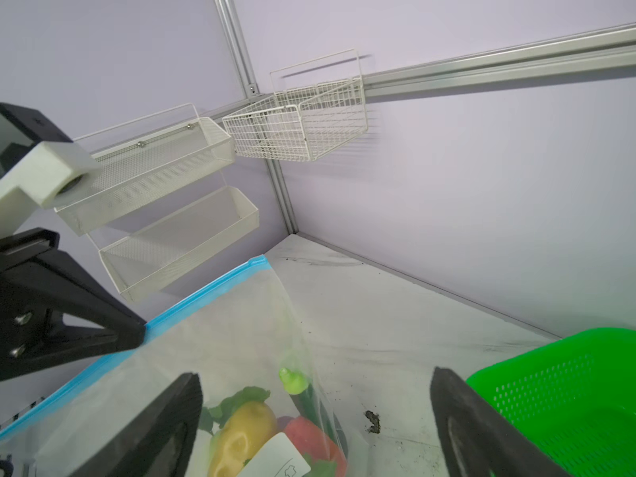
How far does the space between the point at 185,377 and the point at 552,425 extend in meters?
0.468

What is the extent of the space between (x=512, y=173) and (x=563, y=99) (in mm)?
99

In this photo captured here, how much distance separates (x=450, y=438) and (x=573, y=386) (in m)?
0.400

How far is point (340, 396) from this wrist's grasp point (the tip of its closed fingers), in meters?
0.402

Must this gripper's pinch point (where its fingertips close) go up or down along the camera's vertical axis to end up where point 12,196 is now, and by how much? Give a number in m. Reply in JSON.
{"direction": "up", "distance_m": 0.069}

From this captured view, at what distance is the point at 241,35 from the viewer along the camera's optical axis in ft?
2.147

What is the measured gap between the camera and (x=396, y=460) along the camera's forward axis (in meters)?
0.365

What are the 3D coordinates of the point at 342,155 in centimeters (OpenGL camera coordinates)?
(5.5, 18.1, -61.5)

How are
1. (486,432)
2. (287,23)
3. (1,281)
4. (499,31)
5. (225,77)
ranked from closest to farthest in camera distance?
(486,432)
(1,281)
(499,31)
(287,23)
(225,77)

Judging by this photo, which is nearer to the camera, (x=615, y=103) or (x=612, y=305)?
(x=615, y=103)

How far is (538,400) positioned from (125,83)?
0.867m

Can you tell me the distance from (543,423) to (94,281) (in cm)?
51.2

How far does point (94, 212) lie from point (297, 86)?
0.468 meters

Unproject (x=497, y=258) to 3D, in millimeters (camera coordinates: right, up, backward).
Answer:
(309, -31, -468)

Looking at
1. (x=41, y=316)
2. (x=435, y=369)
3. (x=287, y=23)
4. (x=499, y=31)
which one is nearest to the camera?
(x=435, y=369)

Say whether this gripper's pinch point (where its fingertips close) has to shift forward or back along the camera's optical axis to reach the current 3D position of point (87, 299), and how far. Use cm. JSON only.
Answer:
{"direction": "forward", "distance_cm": 7.7}

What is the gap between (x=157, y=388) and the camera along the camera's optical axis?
19.7 centimetres

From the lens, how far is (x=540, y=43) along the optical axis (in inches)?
11.26

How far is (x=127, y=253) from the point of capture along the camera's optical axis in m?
0.599

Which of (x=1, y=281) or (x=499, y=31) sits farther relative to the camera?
(x=499, y=31)

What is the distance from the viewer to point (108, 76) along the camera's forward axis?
1.727 ft

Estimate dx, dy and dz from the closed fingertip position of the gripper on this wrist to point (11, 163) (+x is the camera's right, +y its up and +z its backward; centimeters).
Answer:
(-15.5, 8.4, -3.7)

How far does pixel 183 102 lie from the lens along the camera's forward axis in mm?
625

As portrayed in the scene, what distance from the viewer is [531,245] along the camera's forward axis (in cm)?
41.8

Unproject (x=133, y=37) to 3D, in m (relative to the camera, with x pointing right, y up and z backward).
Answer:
(-0.386, 0.394, -0.540)

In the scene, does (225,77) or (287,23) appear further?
(225,77)

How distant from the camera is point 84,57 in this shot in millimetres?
497
